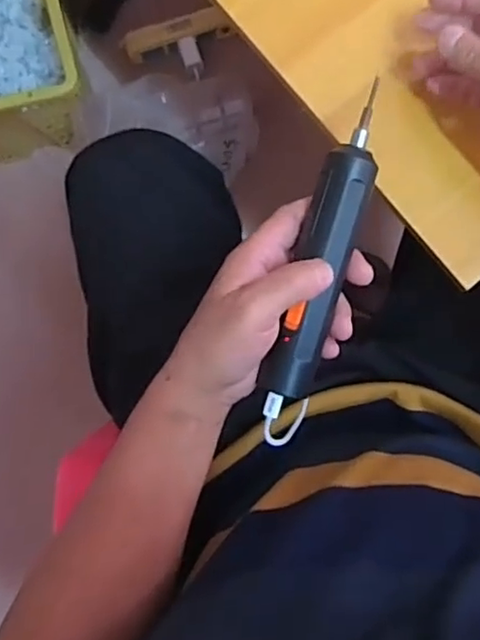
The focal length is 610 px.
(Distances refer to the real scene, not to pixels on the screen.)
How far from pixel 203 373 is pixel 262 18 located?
274 mm

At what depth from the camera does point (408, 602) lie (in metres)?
0.305

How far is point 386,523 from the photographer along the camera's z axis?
1.180 ft

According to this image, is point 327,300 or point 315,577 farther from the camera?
point 327,300

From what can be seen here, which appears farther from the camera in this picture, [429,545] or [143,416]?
[143,416]

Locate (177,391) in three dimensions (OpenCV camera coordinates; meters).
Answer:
(-0.034, 0.041, 0.379)

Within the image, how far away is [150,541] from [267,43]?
1.158ft

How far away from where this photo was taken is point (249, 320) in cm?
35.1

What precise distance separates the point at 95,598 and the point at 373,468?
0.592ft

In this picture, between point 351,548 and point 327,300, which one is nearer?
point 351,548

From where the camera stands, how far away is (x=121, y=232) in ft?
1.803

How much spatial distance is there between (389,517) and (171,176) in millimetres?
362

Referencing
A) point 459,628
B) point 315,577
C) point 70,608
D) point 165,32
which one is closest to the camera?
point 459,628

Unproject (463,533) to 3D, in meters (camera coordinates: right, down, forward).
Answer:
(0.130, 0.122, 0.350)

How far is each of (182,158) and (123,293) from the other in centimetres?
14.0

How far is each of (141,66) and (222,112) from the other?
0.699ft

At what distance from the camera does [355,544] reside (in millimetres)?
345

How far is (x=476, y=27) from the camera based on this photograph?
1.291 feet

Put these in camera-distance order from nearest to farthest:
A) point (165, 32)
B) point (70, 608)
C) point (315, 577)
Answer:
point (315, 577) → point (70, 608) → point (165, 32)

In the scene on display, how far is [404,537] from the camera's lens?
34.8cm

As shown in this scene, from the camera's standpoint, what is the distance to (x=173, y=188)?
22.69 inches

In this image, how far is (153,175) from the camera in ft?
1.857

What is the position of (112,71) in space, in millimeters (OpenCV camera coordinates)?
(-196, -396, 969)
